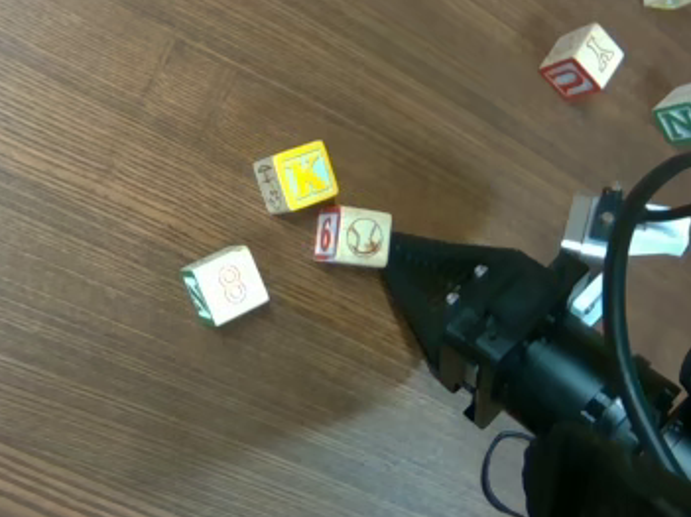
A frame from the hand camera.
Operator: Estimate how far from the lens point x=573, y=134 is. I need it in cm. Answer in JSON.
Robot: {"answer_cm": 44.1}
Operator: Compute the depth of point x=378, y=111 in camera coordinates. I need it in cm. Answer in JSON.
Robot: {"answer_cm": 37.5}
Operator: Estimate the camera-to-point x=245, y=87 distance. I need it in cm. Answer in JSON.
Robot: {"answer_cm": 33.8}
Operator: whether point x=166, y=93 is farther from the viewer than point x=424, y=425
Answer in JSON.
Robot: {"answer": false}
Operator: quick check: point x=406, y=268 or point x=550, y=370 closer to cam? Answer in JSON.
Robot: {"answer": "point x=550, y=370"}
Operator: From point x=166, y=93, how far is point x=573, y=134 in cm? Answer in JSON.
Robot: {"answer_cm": 26.9}
